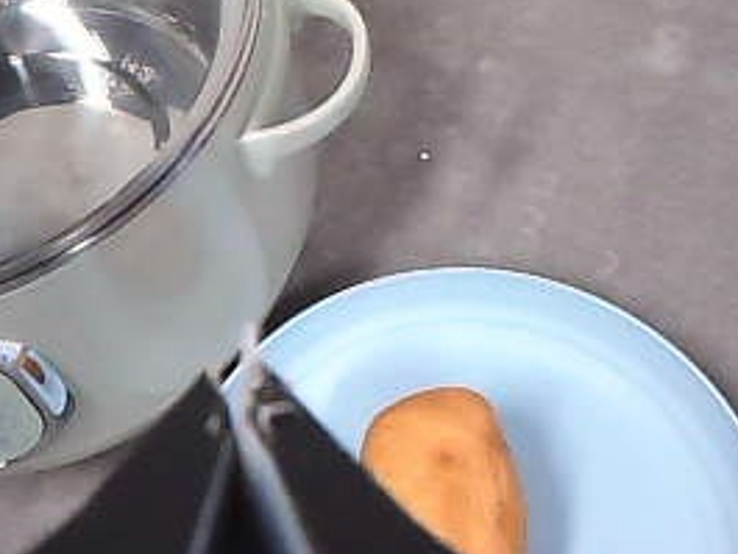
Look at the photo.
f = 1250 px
the point at x=680, y=452 depth value: 0.453 m
Euclidean the point at x=193, y=118–the point at x=71, y=418: 0.113 m
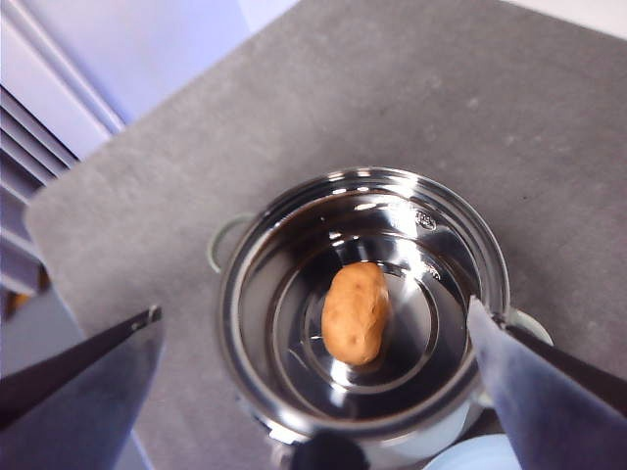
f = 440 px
the point at x=387, y=151 depth value: 0.595 m
Euclidean the point at x=387, y=151–the point at x=543, y=68: 0.241 m
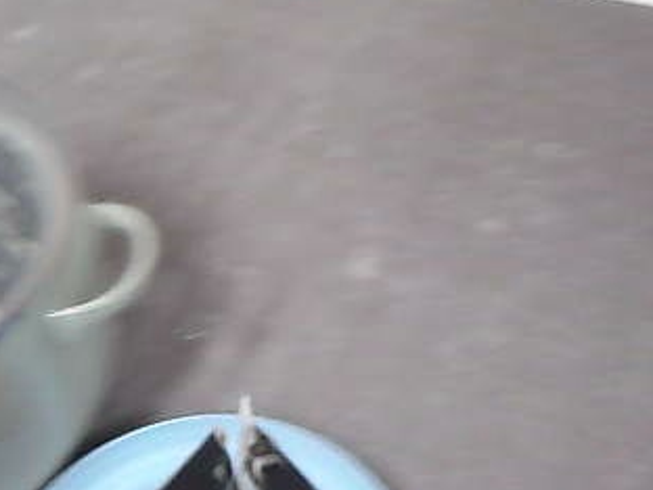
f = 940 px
the point at x=235, y=97 depth value: 0.696 m
Euclidean the point at x=438, y=260–the point at x=612, y=463: 0.158 m
